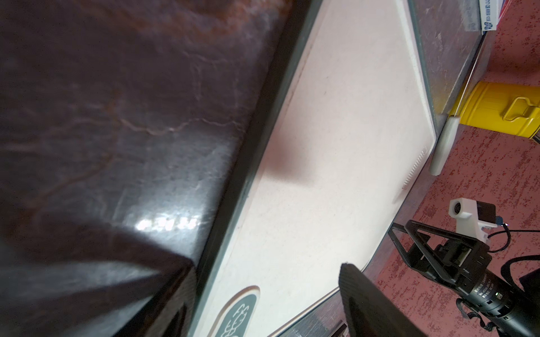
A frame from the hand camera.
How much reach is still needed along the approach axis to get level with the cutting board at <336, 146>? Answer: About 5.2 centimeters
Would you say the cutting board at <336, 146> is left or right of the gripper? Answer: Right
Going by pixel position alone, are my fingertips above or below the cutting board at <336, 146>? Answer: Below
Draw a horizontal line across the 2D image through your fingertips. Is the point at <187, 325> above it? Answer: No
